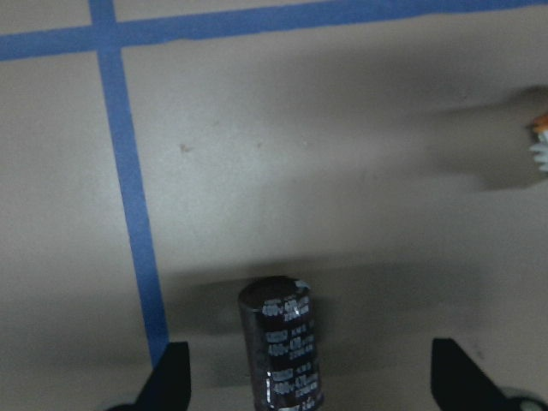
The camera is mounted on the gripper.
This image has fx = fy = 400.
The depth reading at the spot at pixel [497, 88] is 6.4 in.
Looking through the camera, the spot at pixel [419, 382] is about 7.4 in away.
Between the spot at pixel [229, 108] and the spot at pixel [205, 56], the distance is 0.9 in.
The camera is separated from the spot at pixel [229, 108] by 6.5 in.
